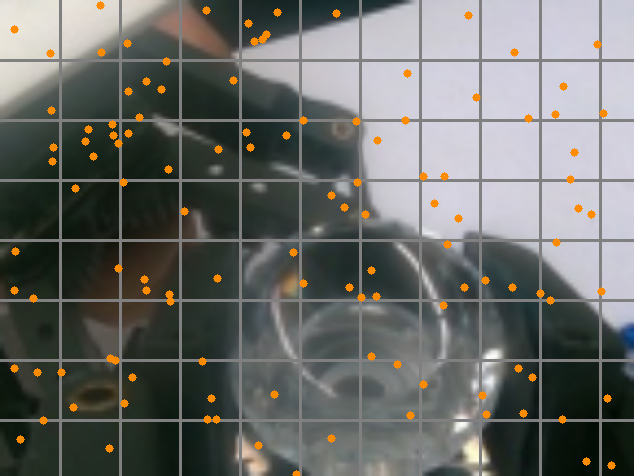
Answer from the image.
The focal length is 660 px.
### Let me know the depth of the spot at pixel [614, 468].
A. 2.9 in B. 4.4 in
A. 2.9 in

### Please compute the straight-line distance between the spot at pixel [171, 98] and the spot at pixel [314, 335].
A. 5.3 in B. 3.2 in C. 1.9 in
B. 3.2 in

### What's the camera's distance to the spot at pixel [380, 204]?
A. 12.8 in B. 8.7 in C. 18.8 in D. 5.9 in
A. 12.8 in

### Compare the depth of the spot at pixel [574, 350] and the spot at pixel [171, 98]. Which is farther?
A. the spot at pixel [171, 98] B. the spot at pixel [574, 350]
A. the spot at pixel [171, 98]

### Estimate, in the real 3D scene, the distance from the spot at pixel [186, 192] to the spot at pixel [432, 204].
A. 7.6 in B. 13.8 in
A. 7.6 in

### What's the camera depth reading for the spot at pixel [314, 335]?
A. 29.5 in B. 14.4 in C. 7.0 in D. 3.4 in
D. 3.4 in

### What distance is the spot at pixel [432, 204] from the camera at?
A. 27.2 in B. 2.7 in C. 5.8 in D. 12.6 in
D. 12.6 in

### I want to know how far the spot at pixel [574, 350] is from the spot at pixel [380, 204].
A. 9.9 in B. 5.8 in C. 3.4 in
A. 9.9 in

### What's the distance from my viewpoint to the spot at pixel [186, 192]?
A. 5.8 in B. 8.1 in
A. 5.8 in

